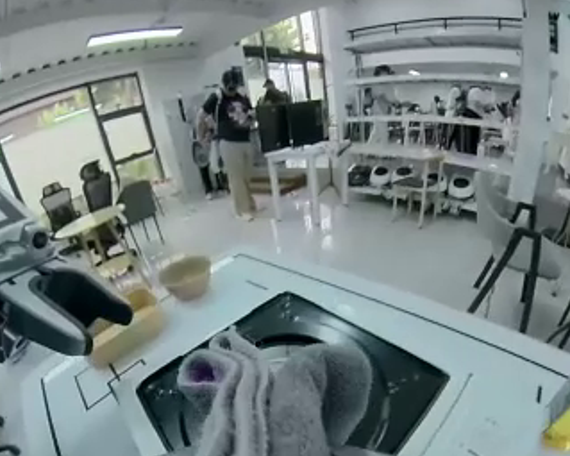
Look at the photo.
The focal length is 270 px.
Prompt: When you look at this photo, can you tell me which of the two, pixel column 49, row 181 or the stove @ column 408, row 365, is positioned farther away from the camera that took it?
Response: pixel column 49, row 181

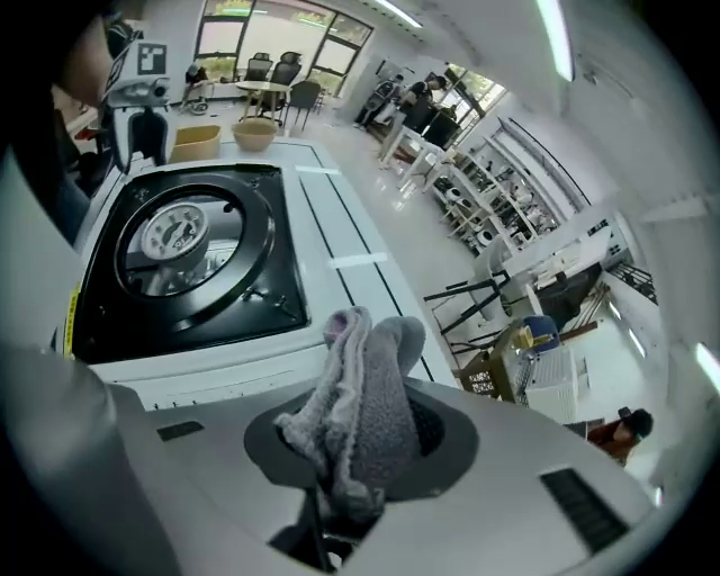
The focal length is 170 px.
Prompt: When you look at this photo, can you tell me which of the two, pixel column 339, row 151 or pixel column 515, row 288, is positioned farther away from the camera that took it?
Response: pixel column 515, row 288

